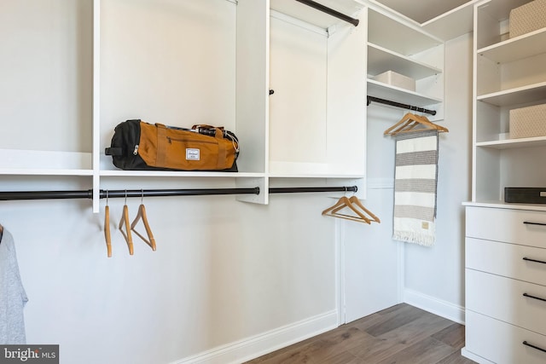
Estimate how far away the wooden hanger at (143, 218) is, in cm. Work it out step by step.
Edge pixels: (141, 190), (155, 251)
Real size ≈ 27.6 cm
Size in pixels = √((155 - 141)² + (251 - 190)²) = 63 px
Focal length ≈ 300 px
Distance from the camera = focal length × real size / size in pixels = 300 × 27.6 / 63 = 131.4 cm
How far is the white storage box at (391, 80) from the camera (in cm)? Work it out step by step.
Edge pixels: (373, 76), (415, 90)
Real size ≈ 31.7 cm
Size in pixels = √((415 - 373)² + (90 - 76)²) = 44 px
Distance from the camera = focal length × real size / size in pixels = 300 × 31.7 / 44 = 216.1 cm
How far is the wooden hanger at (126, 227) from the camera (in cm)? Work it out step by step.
Edge pixels: (124, 191), (133, 255)
Real size ≈ 27.7 cm
Size in pixels = √((133 - 124)² + (255 - 191)²) = 65 px
Distance from the camera = focal length × real size / size in pixels = 300 × 27.7 / 65 = 127.8 cm
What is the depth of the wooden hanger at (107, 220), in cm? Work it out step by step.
Edge pixels: (106, 191), (110, 257)
Real size ≈ 27.0 cm
Size in pixels = √((110 - 106)² + (257 - 191)²) = 66 px
Distance from the camera = focal length × real size / size in pixels = 300 × 27.0 / 66 = 122.7 cm
